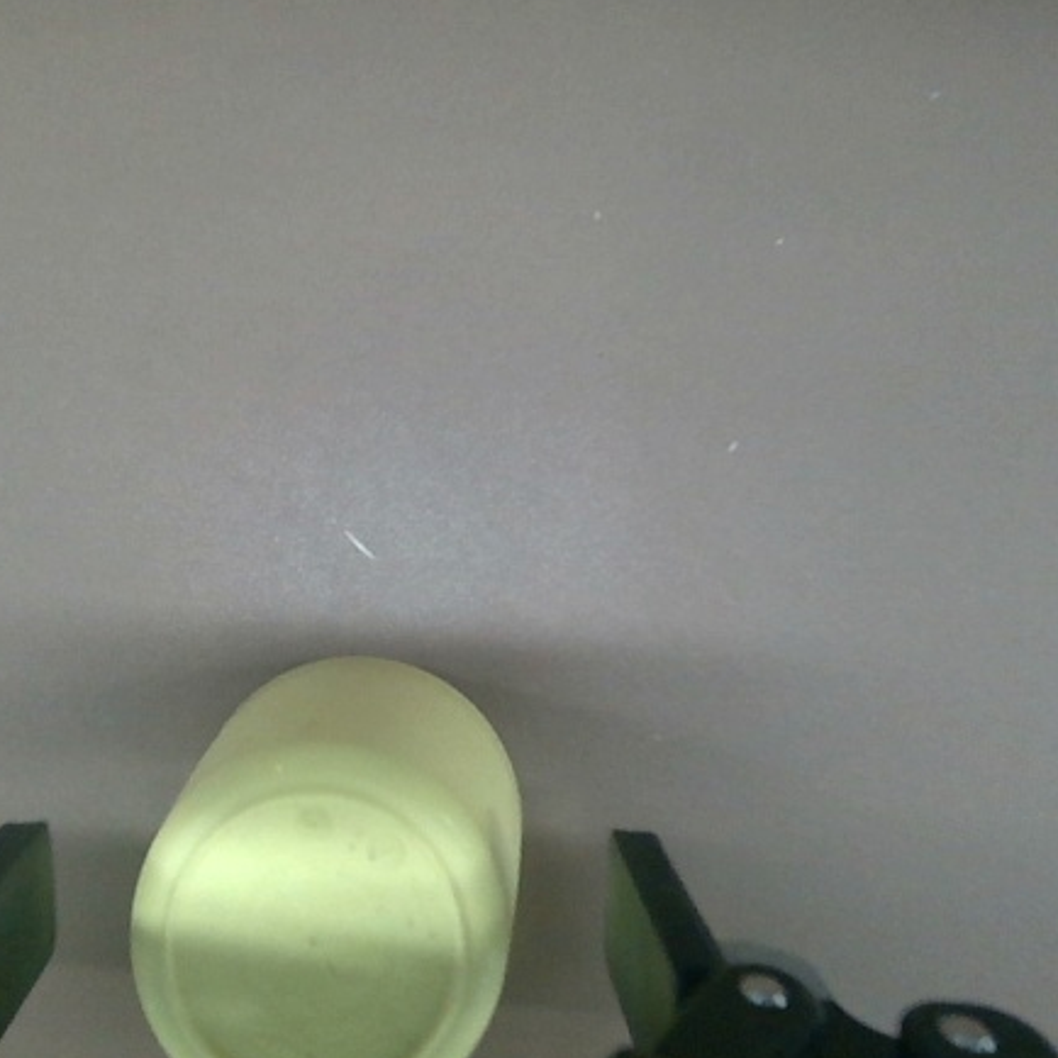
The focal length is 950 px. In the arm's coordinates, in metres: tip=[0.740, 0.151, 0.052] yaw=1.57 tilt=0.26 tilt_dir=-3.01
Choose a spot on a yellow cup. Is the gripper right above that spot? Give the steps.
Yellow cup: pixel (323, 920)
Going straight down, the gripper lands at: (339, 854)
Error right in the image ≈ 0.000 m
Error up in the image ≈ -0.003 m
Image right, in the arm's axes = (cos(yaw), sin(yaw)) = (cos(1.57), sin(1.57)) = (0.001, 1.000)
Image up, in the arm's axes = (-sin(yaw), cos(yaw)) = (-1.000, 0.001)
Move = error right × image right + error up × image up = 0.000 × (0.001, 1.000) + (-0.003) × (-1.000, 0.001) = (0.003, 0.000) m
Target = tip + move = (0.740, 0.151) + (0.003, 0.000) = (0.743, 0.151) m
Length of the move = √(0.003² + 0.000²) = 0.003 m
Lined up (within 0.02 m)? 0.003 < 0.02, so yes
